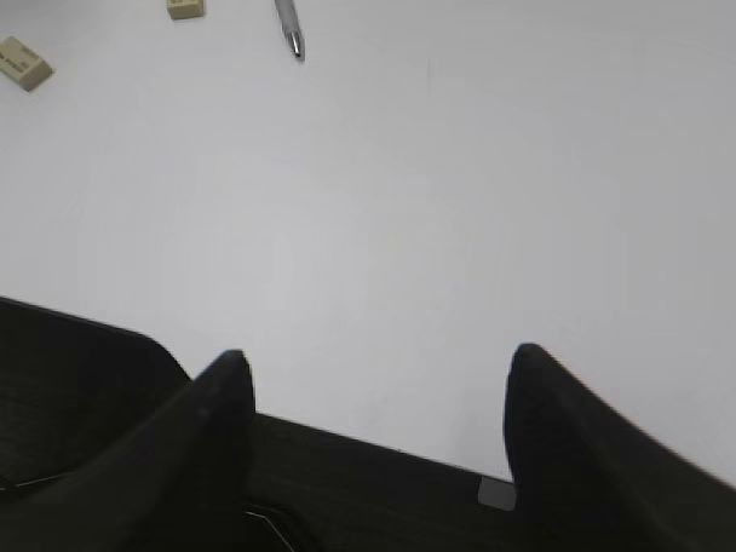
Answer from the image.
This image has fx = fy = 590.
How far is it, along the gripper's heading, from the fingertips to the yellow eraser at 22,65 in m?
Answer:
0.296
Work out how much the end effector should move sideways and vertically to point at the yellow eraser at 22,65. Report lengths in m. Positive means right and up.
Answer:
[-0.218, 0.034]
